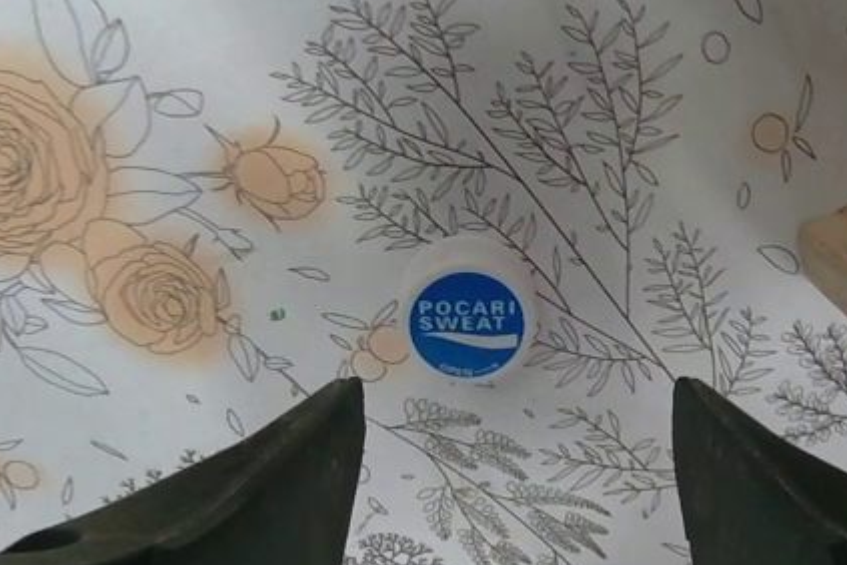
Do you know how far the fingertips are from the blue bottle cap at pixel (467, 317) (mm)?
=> 24 millimetres
